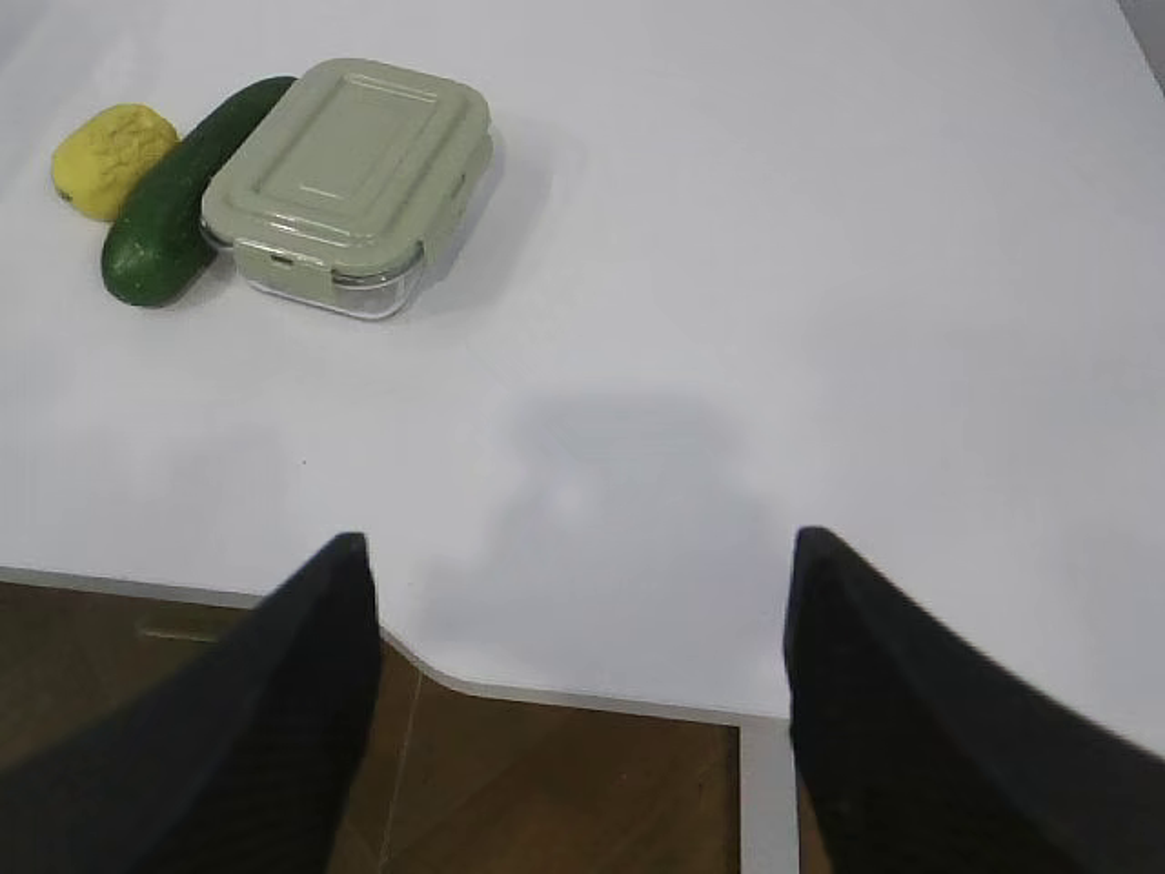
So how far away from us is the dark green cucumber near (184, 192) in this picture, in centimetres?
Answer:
41.5 cm, roughly.
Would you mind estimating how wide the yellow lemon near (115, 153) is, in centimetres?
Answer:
Somewhere near 3.6 cm.
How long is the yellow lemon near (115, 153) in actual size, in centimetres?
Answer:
Probably 6.2 cm.
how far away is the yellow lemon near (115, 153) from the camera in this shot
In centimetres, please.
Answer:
Estimated at 43.2 cm.
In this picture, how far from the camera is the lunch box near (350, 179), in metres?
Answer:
It's roughly 0.397 m from the lens.
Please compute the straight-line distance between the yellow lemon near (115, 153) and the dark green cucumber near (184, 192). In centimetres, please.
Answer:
Estimated: 4.9 cm.
